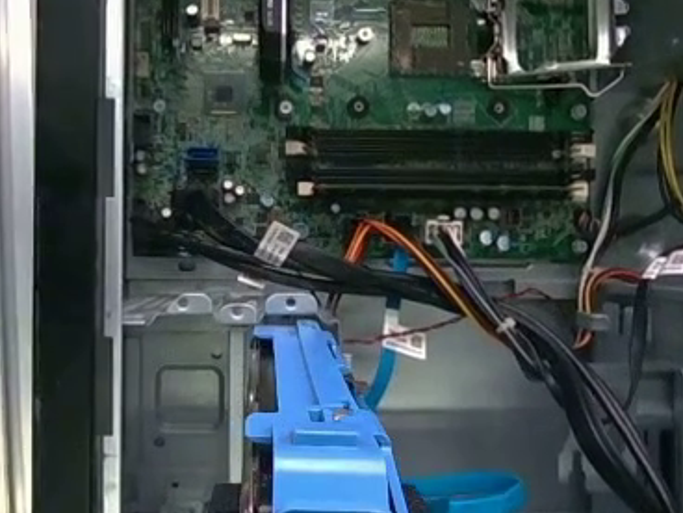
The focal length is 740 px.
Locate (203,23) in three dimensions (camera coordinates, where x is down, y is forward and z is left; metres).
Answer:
(-0.122, 0.378, 0.073)

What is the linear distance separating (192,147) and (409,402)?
18.4 centimetres

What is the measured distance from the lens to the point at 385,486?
116 mm

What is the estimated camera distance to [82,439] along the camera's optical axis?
0.226 metres

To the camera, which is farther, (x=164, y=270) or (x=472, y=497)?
(x=164, y=270)

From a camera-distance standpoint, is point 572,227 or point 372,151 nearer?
point 372,151

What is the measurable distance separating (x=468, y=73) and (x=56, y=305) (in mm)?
262

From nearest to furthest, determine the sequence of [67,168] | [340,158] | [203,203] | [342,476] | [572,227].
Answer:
[342,476] → [67,168] → [203,203] → [340,158] → [572,227]

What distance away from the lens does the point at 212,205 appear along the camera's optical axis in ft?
1.097

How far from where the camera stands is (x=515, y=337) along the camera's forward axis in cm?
34.7

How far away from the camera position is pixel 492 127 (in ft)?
1.326

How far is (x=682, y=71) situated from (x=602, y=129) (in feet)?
0.173

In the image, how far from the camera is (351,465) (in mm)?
119

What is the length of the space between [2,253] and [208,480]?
0.555 feet

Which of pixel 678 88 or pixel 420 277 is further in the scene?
pixel 678 88

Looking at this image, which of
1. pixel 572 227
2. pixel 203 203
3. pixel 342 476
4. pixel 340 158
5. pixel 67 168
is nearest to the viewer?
pixel 342 476

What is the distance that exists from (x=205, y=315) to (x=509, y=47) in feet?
0.778

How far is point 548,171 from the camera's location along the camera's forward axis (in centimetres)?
39.6

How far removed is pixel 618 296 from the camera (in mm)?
376

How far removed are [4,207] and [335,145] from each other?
0.186 m

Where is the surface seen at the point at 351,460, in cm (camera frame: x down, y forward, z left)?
(3.3, 12.0, -0.1)

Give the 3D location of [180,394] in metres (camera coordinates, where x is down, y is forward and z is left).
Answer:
(0.076, 0.400, 0.088)

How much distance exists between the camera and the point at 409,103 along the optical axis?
40.0cm
